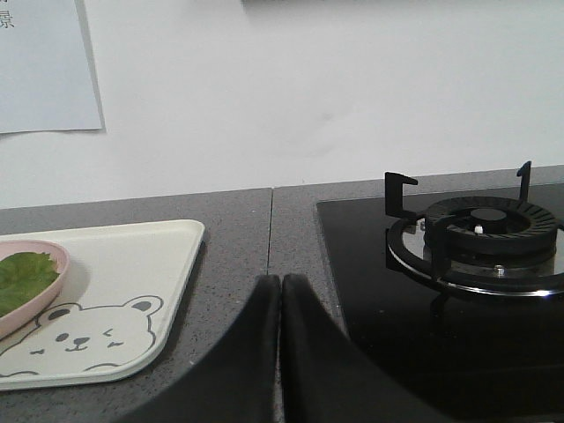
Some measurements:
distance from camera to the spot at pixel (x=58, y=404) (centimeters) = 27.8
farther target (the spot at pixel (x=95, y=293), the spot at pixel (x=263, y=37)) = spot at pixel (x=263, y=37)
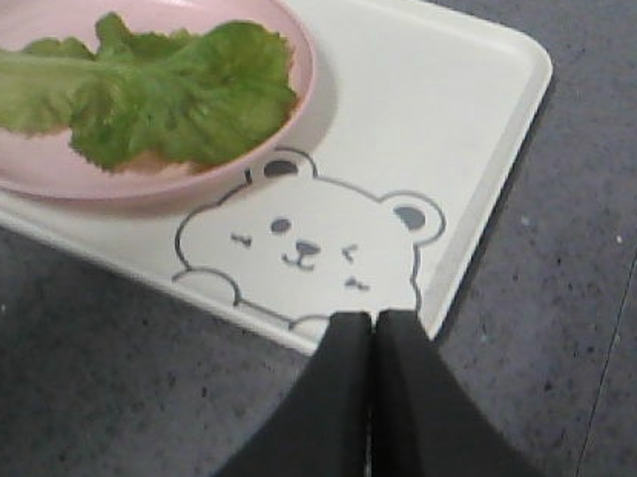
distance from camera to the spot at pixel (x=456, y=217) (centimeters) = 37.0
farther target (the spot at pixel (x=49, y=431), the spot at pixel (x=315, y=454)) = spot at pixel (x=49, y=431)
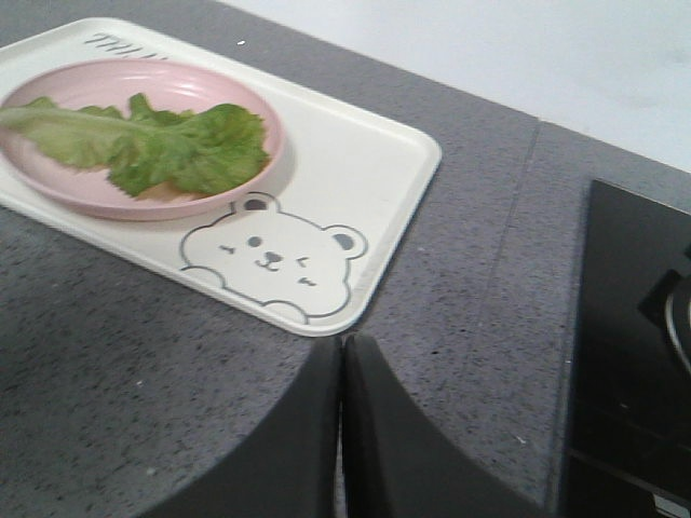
distance from camera to the spot at pixel (x=430, y=253) (centimeters) = 39.3
farther target (the spot at pixel (x=488, y=220), the spot at pixel (x=92, y=360)) = spot at pixel (x=488, y=220)
